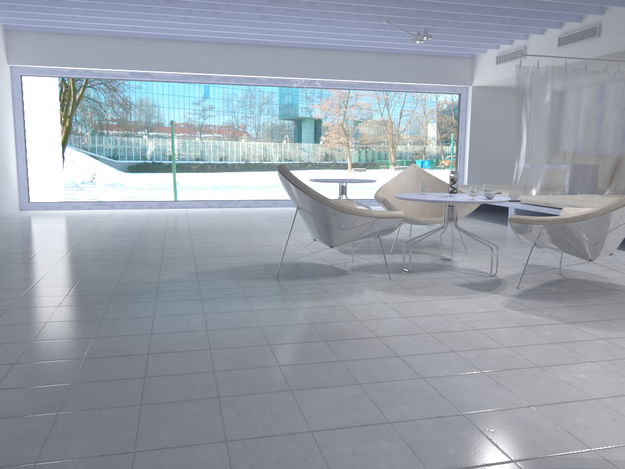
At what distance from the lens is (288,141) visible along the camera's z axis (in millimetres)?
10192

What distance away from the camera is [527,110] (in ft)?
20.3

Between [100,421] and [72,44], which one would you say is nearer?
[100,421]

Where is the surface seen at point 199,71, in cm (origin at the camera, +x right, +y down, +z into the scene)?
(-166, -240, 794)

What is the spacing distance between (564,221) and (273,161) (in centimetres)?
754

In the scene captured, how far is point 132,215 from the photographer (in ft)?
23.8

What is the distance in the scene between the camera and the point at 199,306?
9.64ft

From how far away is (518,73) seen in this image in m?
6.13

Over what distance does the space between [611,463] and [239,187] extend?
9.02m

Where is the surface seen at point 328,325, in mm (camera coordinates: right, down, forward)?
(78, 442, 2624)

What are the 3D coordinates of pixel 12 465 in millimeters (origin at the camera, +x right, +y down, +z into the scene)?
(-789, 606, 1423)

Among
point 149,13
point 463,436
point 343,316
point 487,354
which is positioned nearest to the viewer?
point 463,436

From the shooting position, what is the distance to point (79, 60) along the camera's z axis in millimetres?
7539

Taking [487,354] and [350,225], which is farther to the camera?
[350,225]

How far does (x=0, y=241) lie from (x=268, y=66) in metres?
4.66

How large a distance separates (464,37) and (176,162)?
5.26m

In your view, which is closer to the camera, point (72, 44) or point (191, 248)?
point (191, 248)

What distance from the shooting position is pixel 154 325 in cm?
259

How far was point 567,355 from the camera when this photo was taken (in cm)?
227

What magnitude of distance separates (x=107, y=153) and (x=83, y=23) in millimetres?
2745

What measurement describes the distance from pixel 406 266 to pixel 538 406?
90.6 inches

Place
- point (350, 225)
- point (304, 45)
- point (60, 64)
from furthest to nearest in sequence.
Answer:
point (304, 45)
point (60, 64)
point (350, 225)

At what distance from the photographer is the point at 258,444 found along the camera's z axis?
1.54 m
